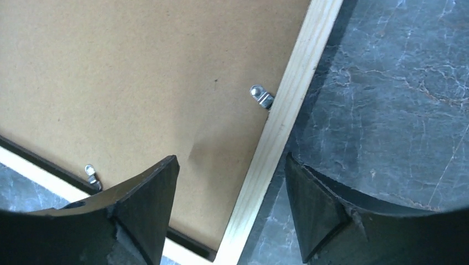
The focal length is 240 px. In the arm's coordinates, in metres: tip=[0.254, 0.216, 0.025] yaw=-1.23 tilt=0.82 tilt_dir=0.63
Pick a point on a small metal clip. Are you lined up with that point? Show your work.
Small metal clip: at (262, 96)
Going straight down, the gripper lands at: (235, 156)
Error right in the picture: about 0.018 m
Error up in the picture: about 0.039 m
Picture right, in the arm's axes = (cos(yaw), sin(yaw)) = (cos(-1.23), sin(-1.23)) = (0.334, -0.942)
Picture up, in the arm's axes = (-sin(yaw), cos(yaw)) = (0.942, 0.334)
Move = error right * picture right + error up * picture up = 0.018 * (0.334, -0.942) + 0.039 * (0.942, 0.334) = (0.043, -0.004) m
Goal = tip + move = (0.254, 0.216) + (0.043, -0.004) = (0.297, 0.212) m
Distance to move = sqrt(0.043^2 + (-0.004)^2) = 0.043 m
Lined up (within 0.02 m)? 0.043 >= 0.02, so no
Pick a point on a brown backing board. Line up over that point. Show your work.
Brown backing board: at (129, 74)
Going straight down, the gripper lands at: (235, 156)
Error right in the picture: about -0.077 m
Error up in the picture: about 0.056 m
Picture right, in the arm's axes = (cos(yaw), sin(yaw)) = (cos(-1.23), sin(-1.23)) = (0.334, -0.942)
Picture up, in the arm's axes = (-sin(yaw), cos(yaw)) = (0.942, 0.334)
Move = error right * picture right + error up * picture up = -0.077 * (0.334, -0.942) + 0.056 * (0.942, 0.334) = (0.027, 0.091) m
Goal = tip + move = (0.254, 0.216) + (0.027, 0.091) = (0.281, 0.307) m
Distance to move = sqrt(0.027^2 + 0.091^2) = 0.095 m
Lined up to begin with (within 0.02 m)? 0.095 >= 0.02, so no
